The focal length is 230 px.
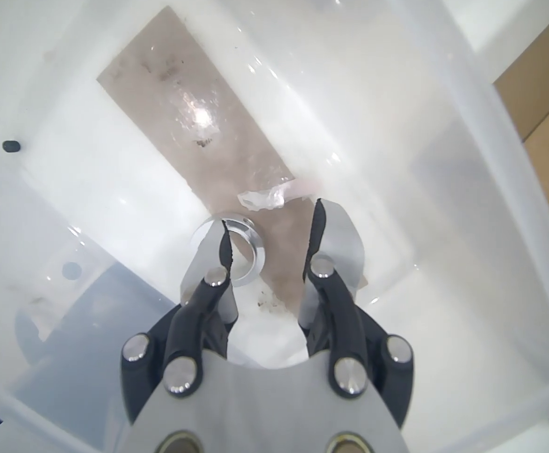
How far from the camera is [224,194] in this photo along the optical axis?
0.475 feet

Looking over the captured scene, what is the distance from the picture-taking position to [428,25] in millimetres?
116

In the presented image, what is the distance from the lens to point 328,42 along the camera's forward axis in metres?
0.119

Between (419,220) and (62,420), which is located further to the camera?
(419,220)

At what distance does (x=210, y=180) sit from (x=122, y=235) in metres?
0.076

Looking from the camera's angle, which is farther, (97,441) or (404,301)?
(404,301)

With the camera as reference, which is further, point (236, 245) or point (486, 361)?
point (486, 361)

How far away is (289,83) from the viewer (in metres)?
0.125

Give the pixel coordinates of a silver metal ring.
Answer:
[249, 257]

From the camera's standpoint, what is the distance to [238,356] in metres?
0.190

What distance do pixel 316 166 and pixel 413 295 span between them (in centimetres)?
12.8

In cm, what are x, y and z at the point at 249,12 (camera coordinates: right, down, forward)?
(-1.3, -11.4, 11.3)

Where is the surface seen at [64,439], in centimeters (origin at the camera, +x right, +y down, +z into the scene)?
(-9.5, 9.7, 8.7)

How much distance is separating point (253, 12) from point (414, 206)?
0.495 feet

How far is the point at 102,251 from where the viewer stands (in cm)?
15.7

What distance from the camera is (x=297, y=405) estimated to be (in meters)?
0.053

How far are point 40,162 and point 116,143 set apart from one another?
58 millimetres

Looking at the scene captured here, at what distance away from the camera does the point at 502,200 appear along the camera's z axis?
0.492ft
